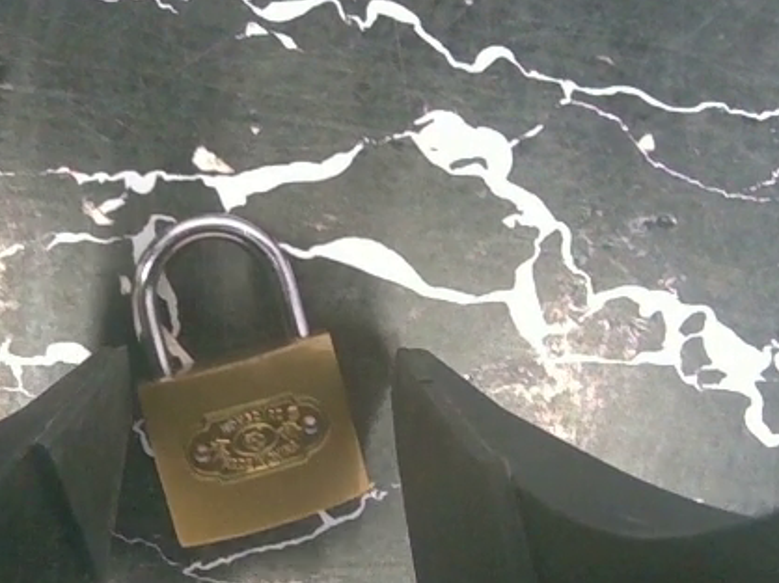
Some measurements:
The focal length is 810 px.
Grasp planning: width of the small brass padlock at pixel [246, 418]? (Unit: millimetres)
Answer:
About 36 mm.
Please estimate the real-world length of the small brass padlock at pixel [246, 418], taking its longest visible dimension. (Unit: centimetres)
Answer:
About 5.8 cm, I think.
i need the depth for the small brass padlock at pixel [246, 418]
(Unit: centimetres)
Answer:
Estimated at 14.6 cm.
